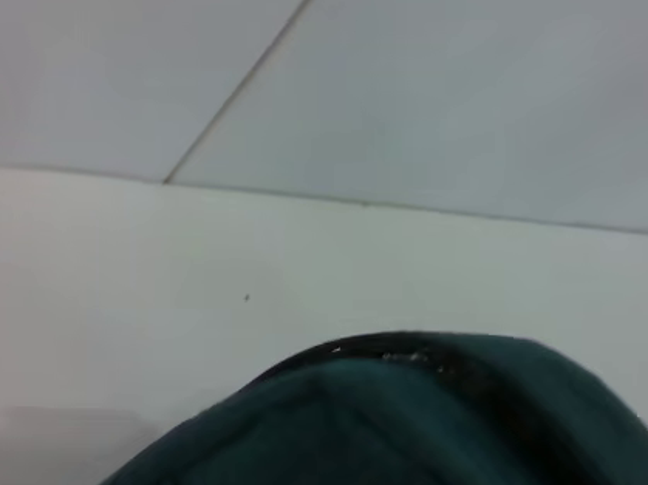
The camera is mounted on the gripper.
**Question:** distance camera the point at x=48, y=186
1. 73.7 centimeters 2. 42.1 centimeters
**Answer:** 2.

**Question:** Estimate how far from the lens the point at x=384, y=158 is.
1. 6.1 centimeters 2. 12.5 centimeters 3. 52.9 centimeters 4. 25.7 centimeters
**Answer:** 3.

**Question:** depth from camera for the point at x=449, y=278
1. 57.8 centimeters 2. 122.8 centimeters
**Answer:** 1.

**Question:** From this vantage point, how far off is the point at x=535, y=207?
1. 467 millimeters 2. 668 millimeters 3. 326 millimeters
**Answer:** 2.

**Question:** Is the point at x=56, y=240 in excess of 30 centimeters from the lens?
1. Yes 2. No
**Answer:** 1.

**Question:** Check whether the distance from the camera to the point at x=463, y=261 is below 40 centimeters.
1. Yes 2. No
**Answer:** 2.

